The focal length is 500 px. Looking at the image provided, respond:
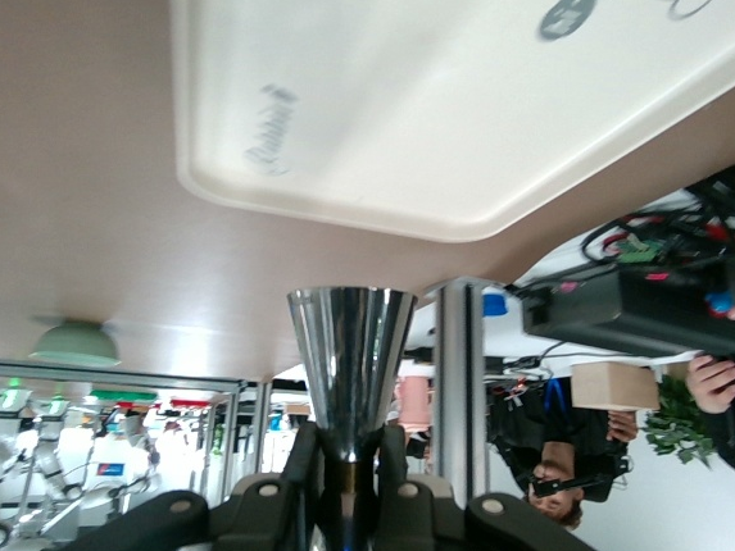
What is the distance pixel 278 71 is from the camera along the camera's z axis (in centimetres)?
22.8

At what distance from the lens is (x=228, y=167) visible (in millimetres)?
314

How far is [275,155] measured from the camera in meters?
0.300

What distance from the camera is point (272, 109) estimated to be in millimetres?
256

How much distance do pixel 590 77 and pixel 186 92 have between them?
19.0 cm

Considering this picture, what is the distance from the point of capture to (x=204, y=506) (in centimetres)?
11.2

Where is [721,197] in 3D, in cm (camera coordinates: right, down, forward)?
(22.6, -5.0, 30.9)

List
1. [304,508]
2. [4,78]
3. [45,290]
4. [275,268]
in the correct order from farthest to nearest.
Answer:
1. [45,290]
2. [275,268]
3. [4,78]
4. [304,508]

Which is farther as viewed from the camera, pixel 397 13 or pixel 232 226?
pixel 232 226

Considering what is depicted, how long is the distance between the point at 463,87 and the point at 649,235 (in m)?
0.226

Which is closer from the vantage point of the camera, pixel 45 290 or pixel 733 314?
pixel 733 314

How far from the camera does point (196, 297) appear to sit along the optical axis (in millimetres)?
640

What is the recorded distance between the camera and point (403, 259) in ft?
1.541

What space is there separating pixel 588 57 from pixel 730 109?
0.091m

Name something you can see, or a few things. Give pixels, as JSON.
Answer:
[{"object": "mirror-bright metal cup", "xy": [350, 369]}]

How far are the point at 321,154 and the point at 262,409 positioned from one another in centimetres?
140.0

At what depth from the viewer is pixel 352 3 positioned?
0.191 metres

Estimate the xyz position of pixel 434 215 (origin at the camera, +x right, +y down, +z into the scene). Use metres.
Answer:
(0.050, -0.044, 0.370)
